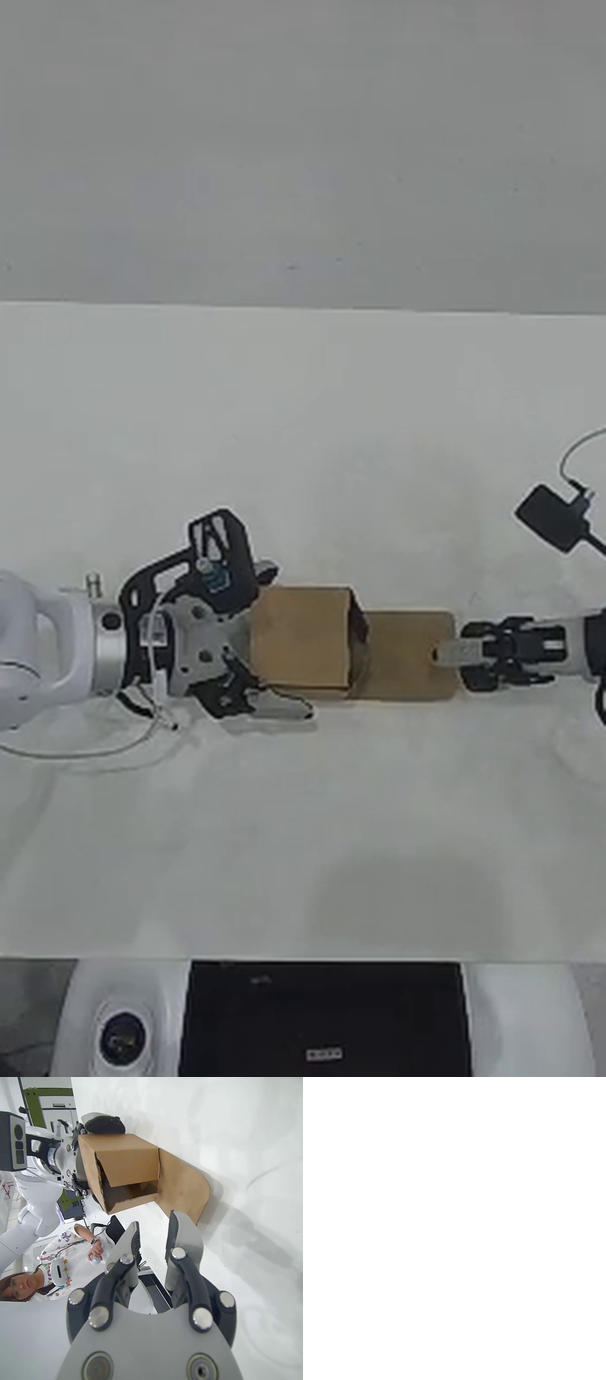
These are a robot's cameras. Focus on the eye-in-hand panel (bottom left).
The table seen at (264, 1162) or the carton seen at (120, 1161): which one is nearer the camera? The table, by the look of it.
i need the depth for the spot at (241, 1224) Somewhere near 10.7 cm.
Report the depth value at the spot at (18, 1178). 32.0 cm.
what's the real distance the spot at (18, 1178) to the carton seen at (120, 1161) About 34.6 cm, straight-line.
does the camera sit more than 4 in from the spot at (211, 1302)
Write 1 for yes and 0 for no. 0
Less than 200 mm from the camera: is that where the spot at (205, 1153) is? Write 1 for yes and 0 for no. 1
